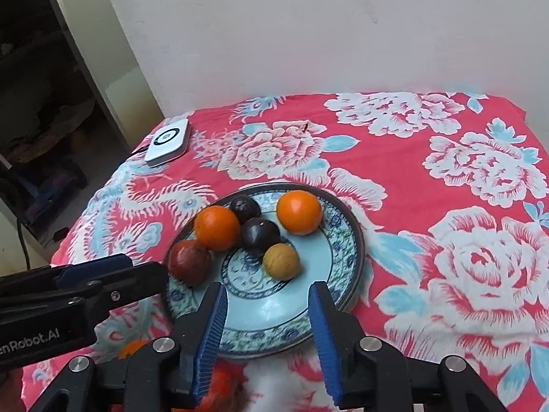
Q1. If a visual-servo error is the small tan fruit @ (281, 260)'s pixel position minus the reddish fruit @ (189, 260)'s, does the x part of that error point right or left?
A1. right

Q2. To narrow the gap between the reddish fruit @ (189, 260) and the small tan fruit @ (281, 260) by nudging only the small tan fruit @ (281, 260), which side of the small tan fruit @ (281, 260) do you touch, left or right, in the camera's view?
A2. right

